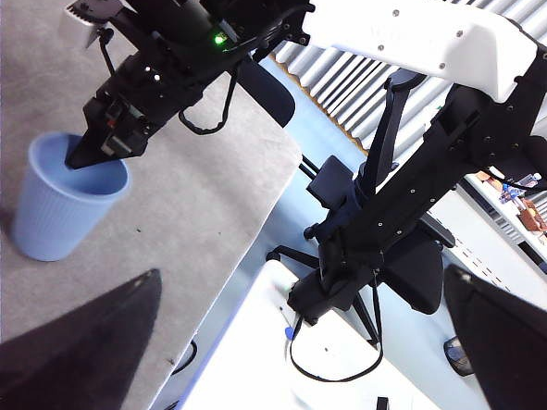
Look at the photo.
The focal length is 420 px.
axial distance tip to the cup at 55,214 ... 21.6 cm
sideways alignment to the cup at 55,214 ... Left 21.0 cm
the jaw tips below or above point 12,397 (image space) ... Above
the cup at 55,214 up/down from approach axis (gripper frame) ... Down 6.9 cm
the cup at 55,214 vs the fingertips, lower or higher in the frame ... Higher
